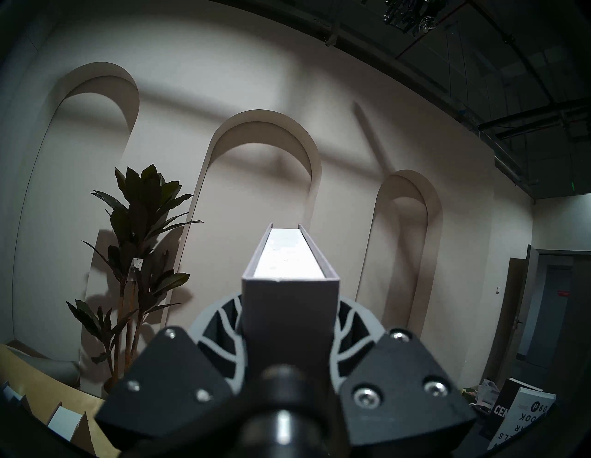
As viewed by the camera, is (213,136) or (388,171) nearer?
(213,136)

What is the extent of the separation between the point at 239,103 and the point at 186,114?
358 mm

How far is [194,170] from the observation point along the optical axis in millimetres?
1374

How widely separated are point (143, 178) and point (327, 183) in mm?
1161

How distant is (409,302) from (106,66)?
124.78 inches

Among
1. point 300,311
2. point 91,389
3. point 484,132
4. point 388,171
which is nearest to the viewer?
point 300,311

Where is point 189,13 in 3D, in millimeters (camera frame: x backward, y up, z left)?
(-1359, 1611, 750)

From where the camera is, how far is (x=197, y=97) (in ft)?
4.544

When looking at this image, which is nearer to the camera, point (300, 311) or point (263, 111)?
point (300, 311)

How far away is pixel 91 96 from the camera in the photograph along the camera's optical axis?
132.4 cm

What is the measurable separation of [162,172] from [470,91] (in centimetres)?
503.2

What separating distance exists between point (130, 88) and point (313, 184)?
1.538 m

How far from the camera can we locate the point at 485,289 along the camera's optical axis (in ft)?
7.994

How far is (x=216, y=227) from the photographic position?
1588 mm

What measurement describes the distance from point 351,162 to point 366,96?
0.618 meters

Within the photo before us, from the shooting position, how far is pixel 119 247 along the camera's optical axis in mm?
1110

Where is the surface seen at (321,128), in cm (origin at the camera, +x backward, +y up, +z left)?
(-162.9, 73.2, -23.7)

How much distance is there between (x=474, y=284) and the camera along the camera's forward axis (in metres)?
2.059

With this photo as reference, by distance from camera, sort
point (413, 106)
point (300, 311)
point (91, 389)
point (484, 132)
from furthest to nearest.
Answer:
point (484, 132)
point (413, 106)
point (91, 389)
point (300, 311)

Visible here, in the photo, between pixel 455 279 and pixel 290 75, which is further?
pixel 455 279

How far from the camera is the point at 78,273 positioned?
4.215 ft

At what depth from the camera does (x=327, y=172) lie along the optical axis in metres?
1.631

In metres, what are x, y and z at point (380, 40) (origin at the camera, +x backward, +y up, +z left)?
(-3.058, 2.946, -1.439)
